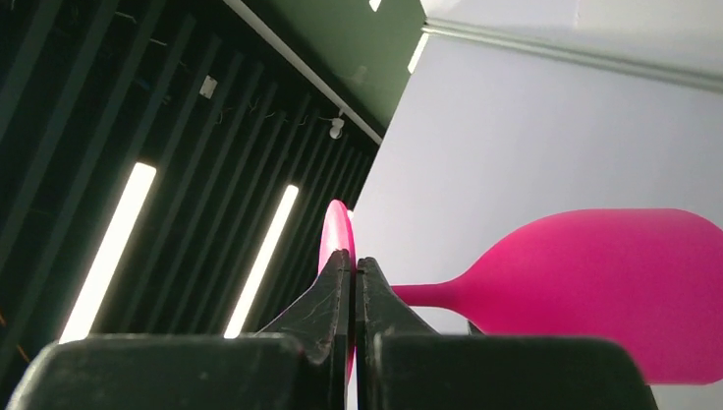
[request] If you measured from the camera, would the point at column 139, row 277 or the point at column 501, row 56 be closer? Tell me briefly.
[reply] It's the point at column 501, row 56.
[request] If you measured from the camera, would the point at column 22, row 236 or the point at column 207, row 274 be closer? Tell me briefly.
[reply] It's the point at column 22, row 236.
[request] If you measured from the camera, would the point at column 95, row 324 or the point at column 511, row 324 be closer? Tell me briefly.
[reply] It's the point at column 511, row 324.
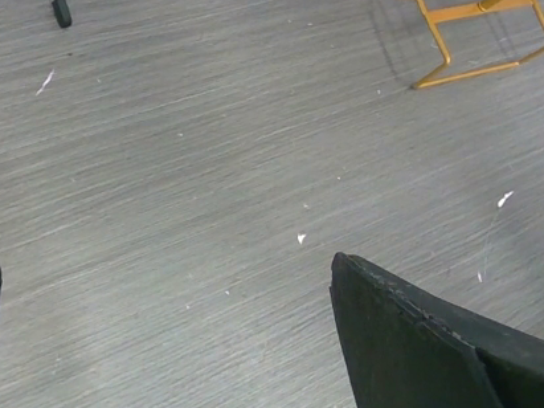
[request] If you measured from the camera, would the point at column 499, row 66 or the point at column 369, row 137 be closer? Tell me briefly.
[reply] It's the point at column 369, row 137.
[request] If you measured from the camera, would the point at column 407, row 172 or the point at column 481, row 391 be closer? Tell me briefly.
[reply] It's the point at column 481, row 391.
